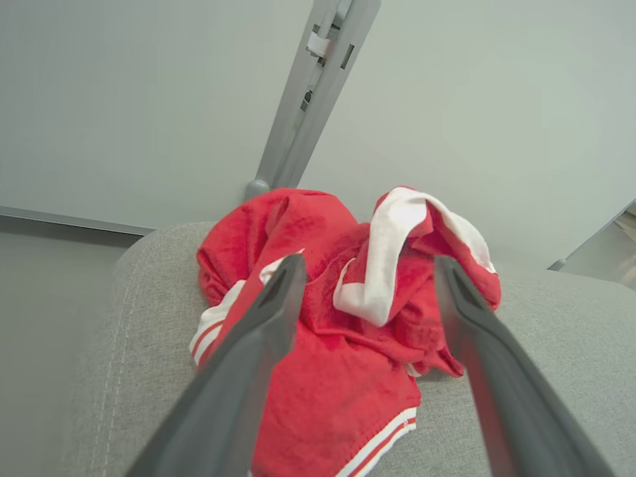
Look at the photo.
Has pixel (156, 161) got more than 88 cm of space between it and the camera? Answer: nope
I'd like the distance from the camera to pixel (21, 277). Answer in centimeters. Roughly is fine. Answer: approx. 56 cm
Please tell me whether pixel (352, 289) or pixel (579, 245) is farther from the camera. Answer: pixel (579, 245)
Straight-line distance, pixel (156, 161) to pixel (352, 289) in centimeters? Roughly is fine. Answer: approx. 50 cm
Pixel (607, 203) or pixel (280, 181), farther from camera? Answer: pixel (607, 203)
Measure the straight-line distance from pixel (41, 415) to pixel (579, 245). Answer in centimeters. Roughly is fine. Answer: approx. 132 cm
